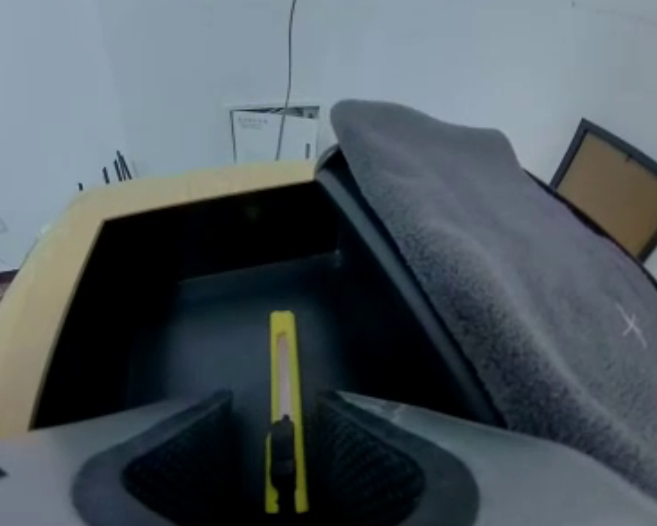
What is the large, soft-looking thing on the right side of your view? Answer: A grey fuzzy cloth
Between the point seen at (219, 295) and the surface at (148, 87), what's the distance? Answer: about 82.8 centimeters
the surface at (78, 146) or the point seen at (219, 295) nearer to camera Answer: the point seen at (219, 295)
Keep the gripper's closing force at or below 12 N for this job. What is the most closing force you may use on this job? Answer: 12 N
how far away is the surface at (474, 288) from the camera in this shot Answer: about 6.9 centimeters
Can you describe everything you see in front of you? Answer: I'm holding something slim and yellow between my gripper's jaws, above an open compartment with a dark interior and a pale, wood-coloured rim. A fuzzy grey cloth is draped over a dark edge on the right. Behind that is a plain pale wall with a cable hanging down it and a small white panel.
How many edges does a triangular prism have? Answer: A triangular prism has nine edges.
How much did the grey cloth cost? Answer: I can't tell its price from what I see.
